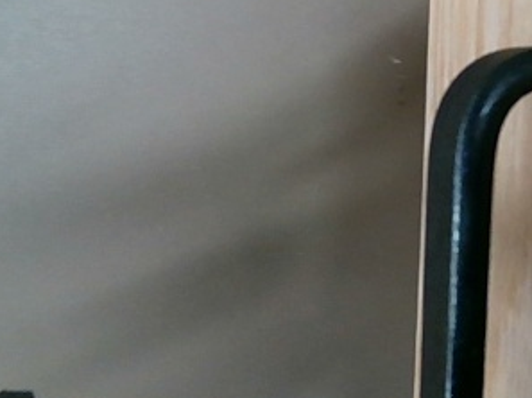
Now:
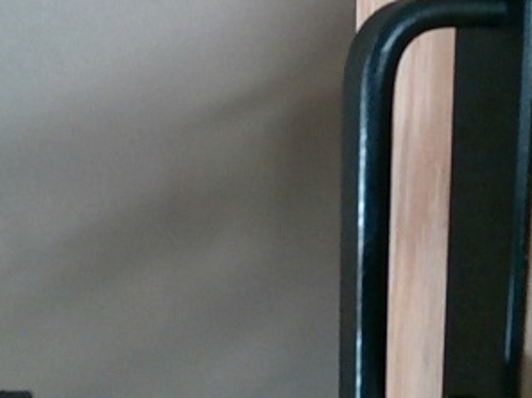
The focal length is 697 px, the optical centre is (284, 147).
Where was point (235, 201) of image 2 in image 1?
[106, 274]
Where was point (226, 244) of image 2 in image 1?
[97, 322]
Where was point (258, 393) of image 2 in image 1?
out of view
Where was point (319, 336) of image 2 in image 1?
out of view
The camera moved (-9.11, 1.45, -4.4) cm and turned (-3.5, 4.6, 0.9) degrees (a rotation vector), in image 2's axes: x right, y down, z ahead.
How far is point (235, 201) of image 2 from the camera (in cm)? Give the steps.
Same point in image 1: (106, 274)
Lens distortion: small
With the camera's turn undone = (106, 274) rotated by (3.5, -4.6, -0.9) degrees = (49, 236)
Parallax in x = 49 - 235 = -186 px
Pixels from centre = 49 - 284 = -235 px
Depth = (focal length * move right - pixels from centre * move ahead) / parallax = (697 * (-9.11) - (-235) * (-4.4)) / (-186) = (-6349.67 - 1034) / (-186) = -7383.67 / (-186) = 39.7 cm
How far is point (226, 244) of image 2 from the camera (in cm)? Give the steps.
Same point in image 1: (97, 322)
Lens distortion: small
With the camera's turn undone = (97, 322) rotated by (3.5, -4.6, -0.9) degrees = (41, 284)
Parallax in x = 41 - 226 = -185 px
Pixels from centre = 41 - 284 = -243 px
Depth = (focal length * move right - pixels from centre * move ahead) / parallax = (697 * (-9.11) - (-243) * (-4.4)) / (-185) = (-6349.67 - 1069.2) / (-185) = -7418.87 / (-185) = 40.1 cm
